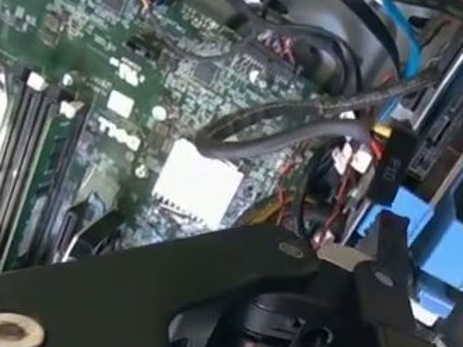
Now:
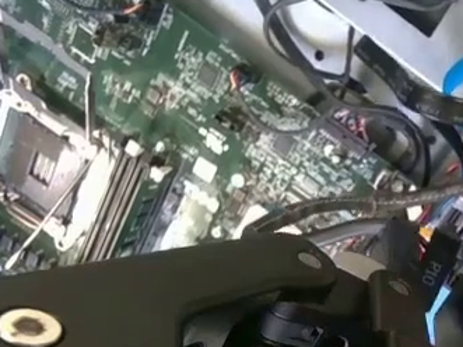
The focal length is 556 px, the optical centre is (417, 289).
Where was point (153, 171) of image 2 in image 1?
[63, 106]
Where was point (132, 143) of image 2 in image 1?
[34, 77]
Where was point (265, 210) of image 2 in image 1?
[192, 141]
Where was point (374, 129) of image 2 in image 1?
[299, 51]
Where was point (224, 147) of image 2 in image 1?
[140, 78]
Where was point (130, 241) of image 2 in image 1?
[45, 187]
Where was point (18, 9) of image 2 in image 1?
out of view
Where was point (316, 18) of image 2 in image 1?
out of view
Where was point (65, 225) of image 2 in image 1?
out of view
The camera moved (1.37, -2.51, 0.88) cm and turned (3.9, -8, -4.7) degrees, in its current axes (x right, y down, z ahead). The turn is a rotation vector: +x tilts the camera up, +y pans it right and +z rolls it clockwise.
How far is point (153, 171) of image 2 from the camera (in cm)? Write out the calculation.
In image 1: (63, 106)
Lens distortion: too large to triangulate
Depth by eye: about 34.4 cm
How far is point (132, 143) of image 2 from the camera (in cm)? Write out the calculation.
In image 1: (34, 77)
Lens distortion: too large to triangulate
Depth by eye: about 34.1 cm
